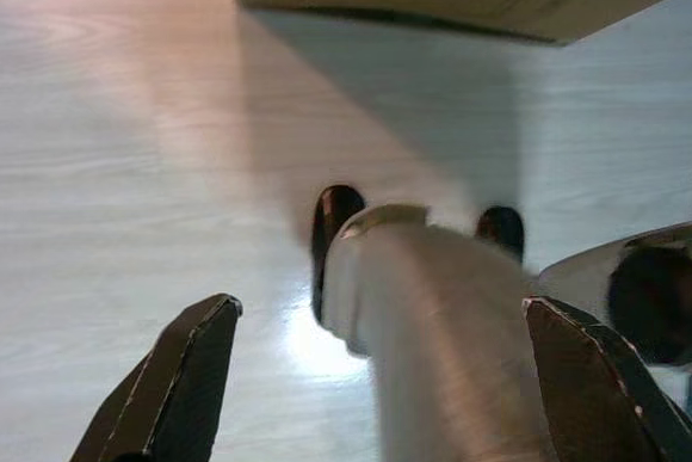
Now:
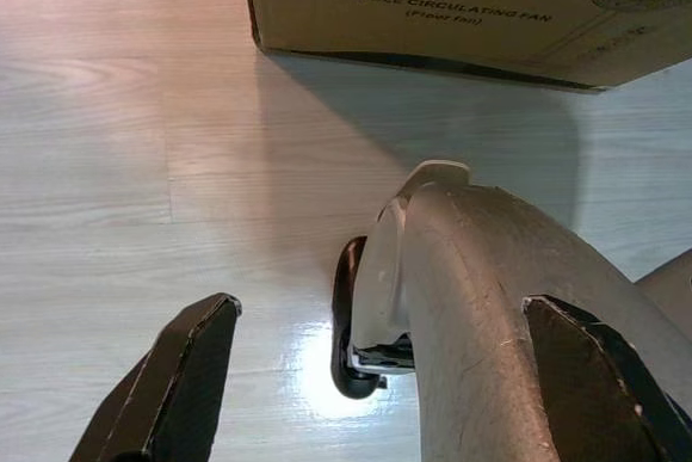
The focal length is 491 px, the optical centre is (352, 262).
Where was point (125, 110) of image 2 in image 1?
[112, 65]
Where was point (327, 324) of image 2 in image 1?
[306, 267]
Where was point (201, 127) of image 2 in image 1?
[184, 81]
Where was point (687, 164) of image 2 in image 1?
[645, 115]
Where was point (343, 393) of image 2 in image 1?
[322, 329]
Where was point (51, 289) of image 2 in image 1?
[49, 236]
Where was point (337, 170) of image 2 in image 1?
[313, 122]
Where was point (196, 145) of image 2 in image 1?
[180, 98]
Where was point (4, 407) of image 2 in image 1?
[11, 345]
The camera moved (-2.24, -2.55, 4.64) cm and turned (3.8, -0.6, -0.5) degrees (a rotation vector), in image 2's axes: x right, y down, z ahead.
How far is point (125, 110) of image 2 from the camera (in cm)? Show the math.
In image 1: (112, 65)
Lens distortion: small
Corrected for the turn = (112, 65) rotated by (-3.8, 0.6, 0.5) degrees = (126, 101)
Disparity in y = 101 − 110 = -9 px, too small to triangulate
Depth by eye ≈ 53.3 cm
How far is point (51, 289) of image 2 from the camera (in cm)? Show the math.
In image 1: (49, 236)
Lens distortion: small
Corrected for the turn = (49, 236) rotated by (-3.8, 0.6, 0.5) degrees = (57, 266)
Disparity in y = 266 − 289 = -23 px
Pixels from centre = 266 − 262 = 4 px
Depth = (focal length × move down − pixels from centre × move ahead) / disparity = (491 × (-2.55) − 4 × 4.64) / (-23) = (-1252.05 − 18.56) / (-23) = -1270.61 / (-23) = 55.2 cm
